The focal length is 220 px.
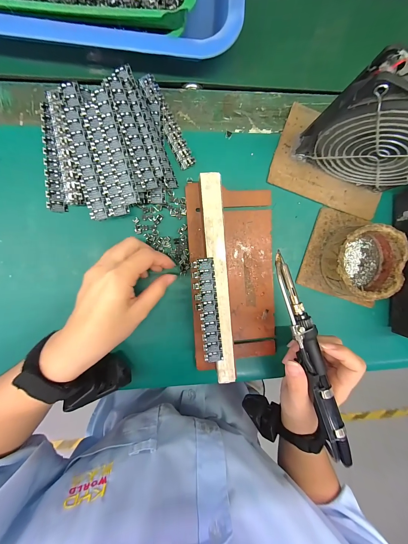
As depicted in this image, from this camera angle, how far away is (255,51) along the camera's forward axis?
27.0 cm

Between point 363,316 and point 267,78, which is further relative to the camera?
point 363,316

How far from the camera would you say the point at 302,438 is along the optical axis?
27.1 centimetres

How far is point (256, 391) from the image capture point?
437 mm

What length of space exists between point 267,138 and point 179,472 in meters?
0.368

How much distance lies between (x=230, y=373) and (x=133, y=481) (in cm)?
12.7

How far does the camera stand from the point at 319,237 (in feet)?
0.915

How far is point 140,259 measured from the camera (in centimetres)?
20.8

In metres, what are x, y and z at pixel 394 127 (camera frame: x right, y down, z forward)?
(0.153, -0.117, 0.180)

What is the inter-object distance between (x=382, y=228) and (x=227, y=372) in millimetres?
231

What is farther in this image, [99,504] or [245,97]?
[245,97]

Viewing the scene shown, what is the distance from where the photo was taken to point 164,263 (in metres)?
0.234

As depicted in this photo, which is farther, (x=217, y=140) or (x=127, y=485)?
(x=217, y=140)

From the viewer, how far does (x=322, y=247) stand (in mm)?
277

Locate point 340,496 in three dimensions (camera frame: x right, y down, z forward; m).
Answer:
(0.178, 0.293, 0.293)

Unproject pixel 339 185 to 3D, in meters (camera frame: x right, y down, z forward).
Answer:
(0.165, -0.105, 0.274)

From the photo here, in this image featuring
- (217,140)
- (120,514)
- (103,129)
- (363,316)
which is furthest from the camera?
(363,316)

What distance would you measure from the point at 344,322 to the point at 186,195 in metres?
0.288

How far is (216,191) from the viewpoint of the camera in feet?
0.748

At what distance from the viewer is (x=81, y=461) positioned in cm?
23.4

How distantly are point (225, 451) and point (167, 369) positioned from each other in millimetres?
109

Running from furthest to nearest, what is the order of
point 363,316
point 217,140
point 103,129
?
point 363,316 > point 217,140 > point 103,129

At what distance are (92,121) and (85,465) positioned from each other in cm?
34.4
